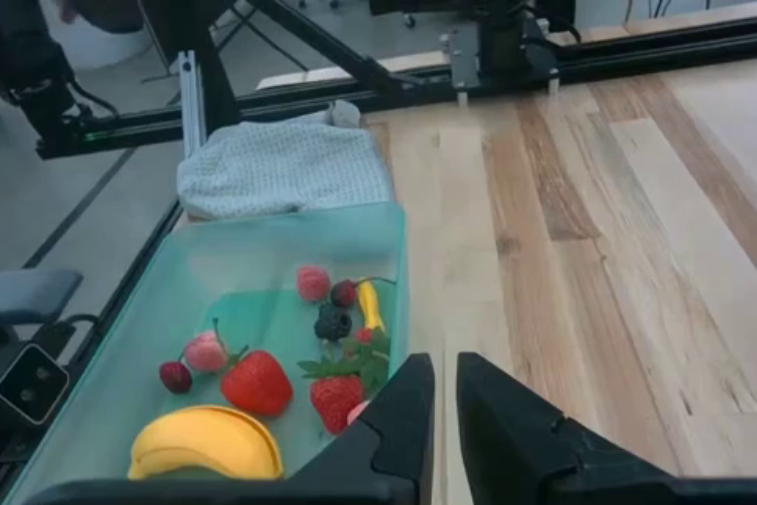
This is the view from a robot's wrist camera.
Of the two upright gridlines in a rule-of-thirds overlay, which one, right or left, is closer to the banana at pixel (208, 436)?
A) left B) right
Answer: A) left
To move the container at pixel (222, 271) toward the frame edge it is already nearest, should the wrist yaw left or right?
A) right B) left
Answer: A) right
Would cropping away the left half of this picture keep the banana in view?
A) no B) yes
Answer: A) no
